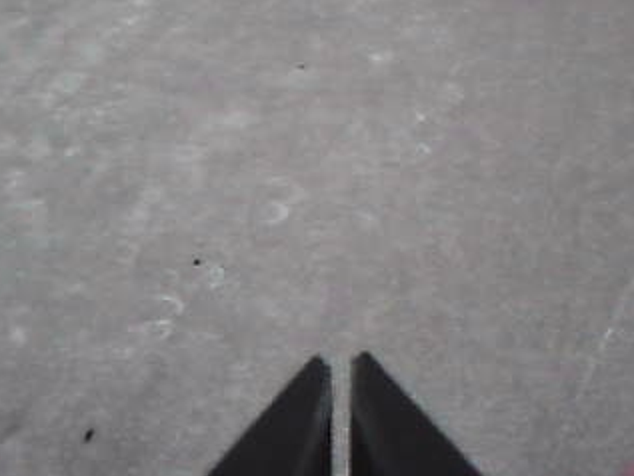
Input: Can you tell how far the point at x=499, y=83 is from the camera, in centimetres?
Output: Approximately 42.5 cm.
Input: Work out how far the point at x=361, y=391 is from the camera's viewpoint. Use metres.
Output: It's roughly 0.110 m from the lens.
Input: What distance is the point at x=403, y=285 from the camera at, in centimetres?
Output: The point at x=403, y=285 sits about 31.7 cm away.
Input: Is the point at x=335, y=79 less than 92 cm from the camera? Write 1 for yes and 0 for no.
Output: 1
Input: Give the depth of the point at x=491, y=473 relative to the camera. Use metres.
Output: 0.253 m, roughly.
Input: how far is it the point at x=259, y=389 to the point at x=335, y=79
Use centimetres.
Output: They're about 20.0 cm apart.
